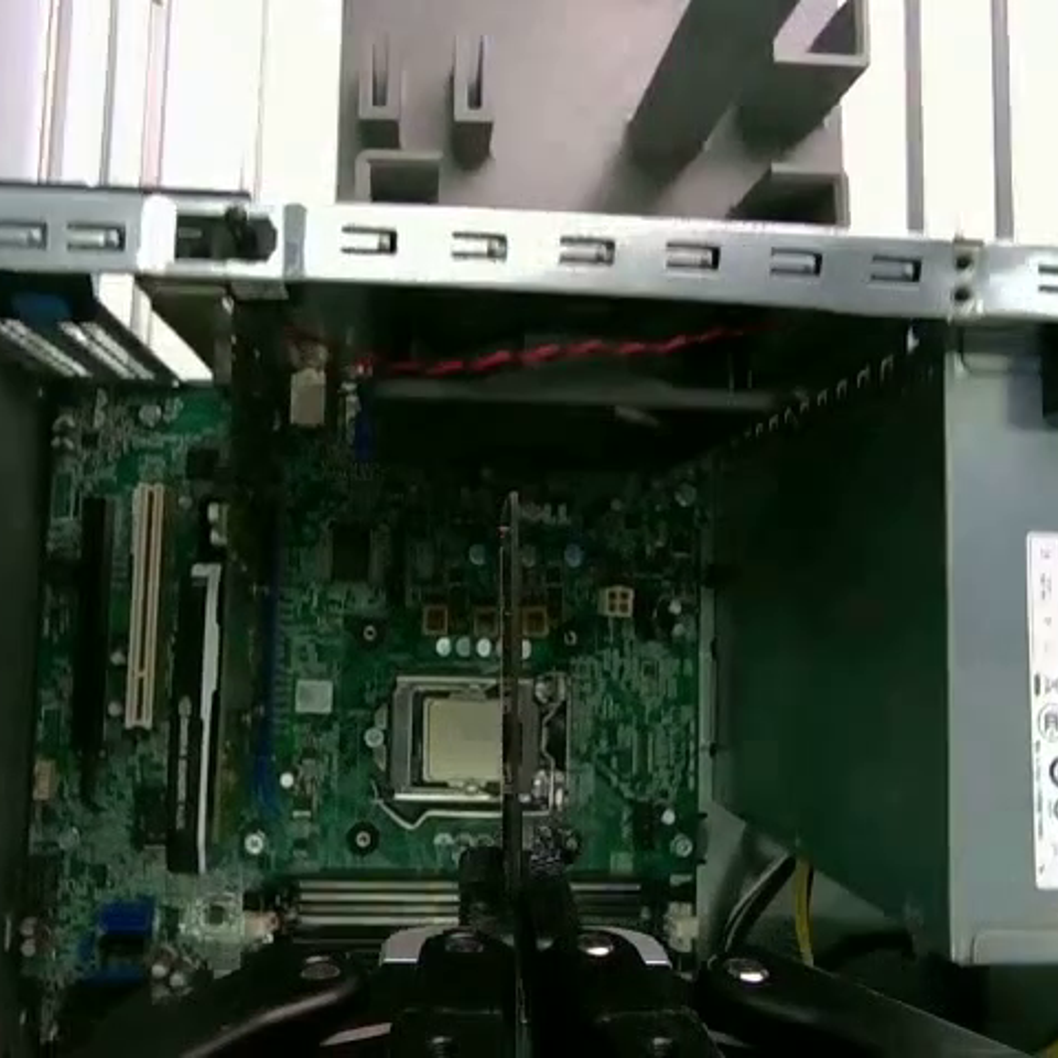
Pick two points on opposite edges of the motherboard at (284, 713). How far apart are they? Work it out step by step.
Actual span ≈ 24.3 cm
Edge pixels: (38, 713), (695, 713)
Span in the image = 695 - 38 = 657 px
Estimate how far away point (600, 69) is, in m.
0.353
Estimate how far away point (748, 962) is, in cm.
11.4
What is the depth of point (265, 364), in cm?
28.6
